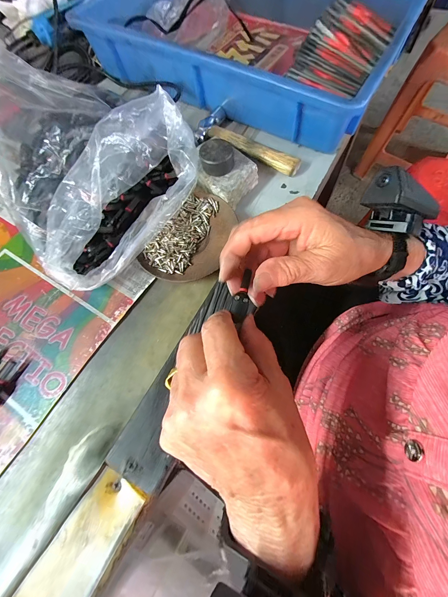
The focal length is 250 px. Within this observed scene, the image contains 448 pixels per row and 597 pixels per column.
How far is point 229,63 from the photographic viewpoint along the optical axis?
10.85 inches

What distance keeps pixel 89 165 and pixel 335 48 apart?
0.370m

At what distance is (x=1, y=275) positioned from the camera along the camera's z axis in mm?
305

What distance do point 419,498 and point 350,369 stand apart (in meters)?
0.116

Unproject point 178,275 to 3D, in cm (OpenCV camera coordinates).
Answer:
(-4.5, -2.6, 26.8)

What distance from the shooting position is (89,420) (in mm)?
241

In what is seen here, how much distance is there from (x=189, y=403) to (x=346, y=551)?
18.9 centimetres

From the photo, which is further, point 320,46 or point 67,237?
point 320,46

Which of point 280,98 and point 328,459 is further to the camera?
point 280,98

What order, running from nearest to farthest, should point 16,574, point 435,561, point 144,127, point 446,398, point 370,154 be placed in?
point 435,561 < point 446,398 < point 16,574 < point 144,127 < point 370,154

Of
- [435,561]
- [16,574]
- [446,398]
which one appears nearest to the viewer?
[435,561]

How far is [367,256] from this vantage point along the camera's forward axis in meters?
0.178

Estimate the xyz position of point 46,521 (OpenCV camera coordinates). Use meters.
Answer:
(-0.134, 0.169, 0.219)

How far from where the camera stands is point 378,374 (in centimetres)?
23.1

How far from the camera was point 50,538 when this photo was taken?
0.216 metres

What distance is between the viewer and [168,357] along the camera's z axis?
0.247 m

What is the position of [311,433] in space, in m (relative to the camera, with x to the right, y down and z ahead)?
(0.095, 0.141, 0.270)

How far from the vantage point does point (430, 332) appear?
20.0 centimetres

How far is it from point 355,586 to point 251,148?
418 mm

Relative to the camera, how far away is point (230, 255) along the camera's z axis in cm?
17.7

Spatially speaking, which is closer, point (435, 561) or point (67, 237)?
point (435, 561)

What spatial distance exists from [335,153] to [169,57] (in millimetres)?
251

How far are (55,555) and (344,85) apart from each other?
581 mm
